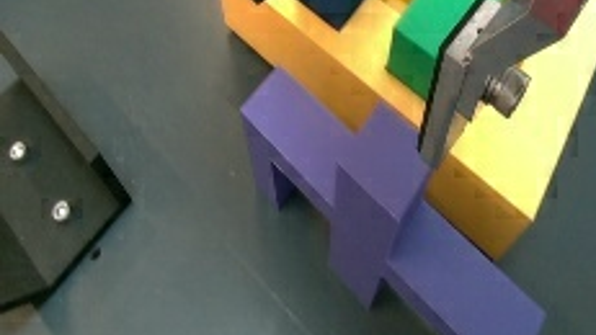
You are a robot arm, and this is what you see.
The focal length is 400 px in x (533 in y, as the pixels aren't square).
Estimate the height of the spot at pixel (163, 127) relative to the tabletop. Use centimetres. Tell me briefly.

Its height is 0.0 cm.

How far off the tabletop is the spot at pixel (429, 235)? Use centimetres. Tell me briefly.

It's 6.7 cm up.

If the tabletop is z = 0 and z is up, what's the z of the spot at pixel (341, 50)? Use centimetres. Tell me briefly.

It's 5.4 cm up.

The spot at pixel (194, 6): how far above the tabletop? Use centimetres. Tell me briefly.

Its height is 0.0 cm.

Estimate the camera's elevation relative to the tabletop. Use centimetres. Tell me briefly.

It's 24.1 cm up.

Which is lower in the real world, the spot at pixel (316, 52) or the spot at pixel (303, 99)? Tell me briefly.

The spot at pixel (316, 52) is lower.

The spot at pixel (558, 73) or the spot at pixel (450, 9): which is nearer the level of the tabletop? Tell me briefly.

It's the spot at pixel (558, 73).

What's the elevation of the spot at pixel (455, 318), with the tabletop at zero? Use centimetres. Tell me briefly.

Its height is 6.7 cm.

